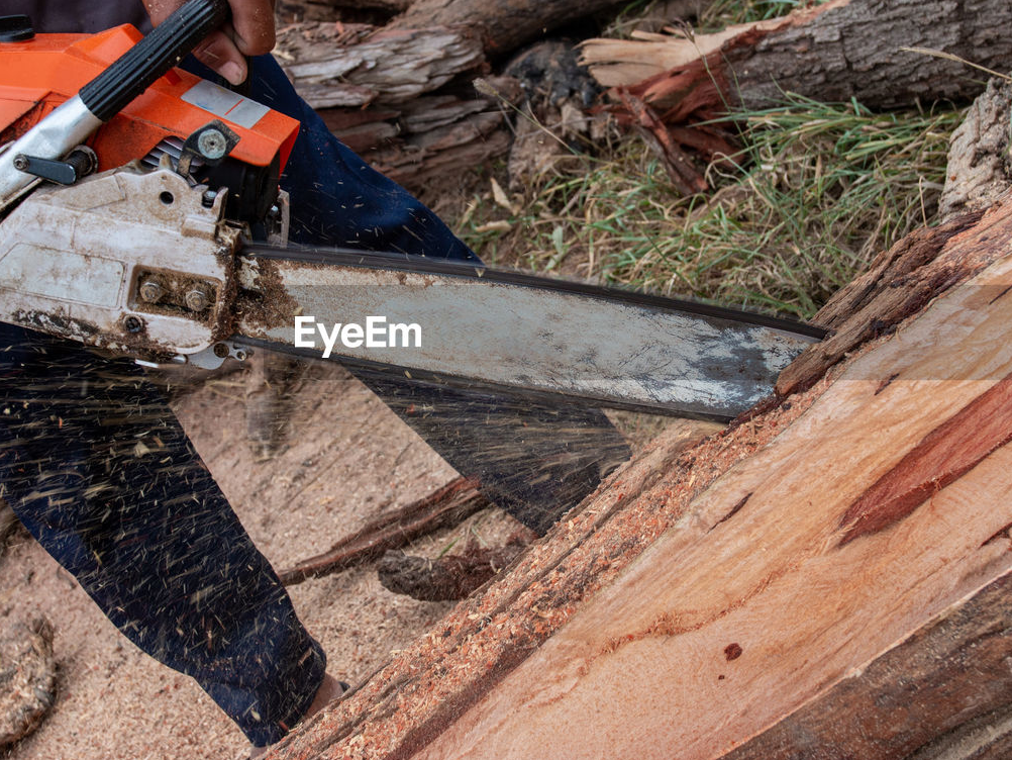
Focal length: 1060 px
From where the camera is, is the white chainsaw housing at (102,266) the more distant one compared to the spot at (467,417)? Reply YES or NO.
NO
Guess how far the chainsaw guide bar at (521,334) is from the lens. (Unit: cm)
76.2 centimeters from the camera.
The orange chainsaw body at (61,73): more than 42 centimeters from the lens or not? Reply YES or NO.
YES
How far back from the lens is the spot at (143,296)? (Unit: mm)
That's 765 millimeters.
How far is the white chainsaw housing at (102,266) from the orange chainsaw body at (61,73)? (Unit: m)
Roughly 0.146 meters.
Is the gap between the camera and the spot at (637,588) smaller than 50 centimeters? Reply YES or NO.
NO
